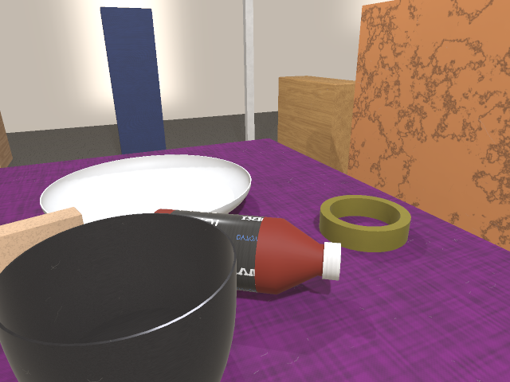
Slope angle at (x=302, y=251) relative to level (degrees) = 51 degrees
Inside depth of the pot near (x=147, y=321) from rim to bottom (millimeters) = 78 mm
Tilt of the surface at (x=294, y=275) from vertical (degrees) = 6 degrees
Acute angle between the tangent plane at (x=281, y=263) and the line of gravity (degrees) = 17 degrees
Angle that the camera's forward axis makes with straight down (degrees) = 69 degrees
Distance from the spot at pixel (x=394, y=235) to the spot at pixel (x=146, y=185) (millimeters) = 350 mm
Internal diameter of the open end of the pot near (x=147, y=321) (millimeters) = 126 mm
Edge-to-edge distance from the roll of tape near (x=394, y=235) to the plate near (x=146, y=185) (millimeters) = 90 mm
